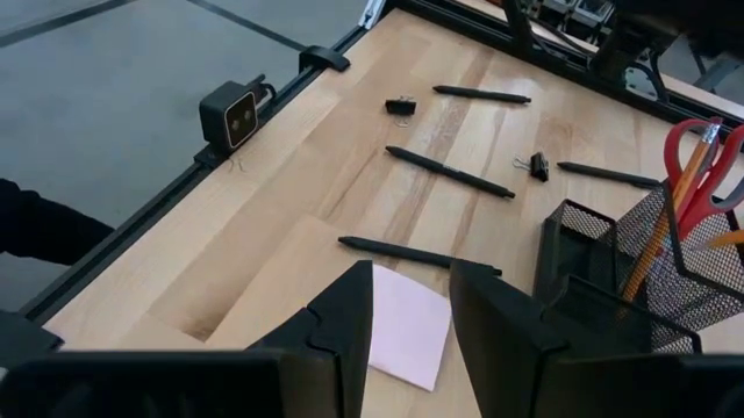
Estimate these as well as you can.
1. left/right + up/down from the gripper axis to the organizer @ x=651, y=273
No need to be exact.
211mm right, 96mm down.
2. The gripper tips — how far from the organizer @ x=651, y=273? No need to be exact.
285mm.
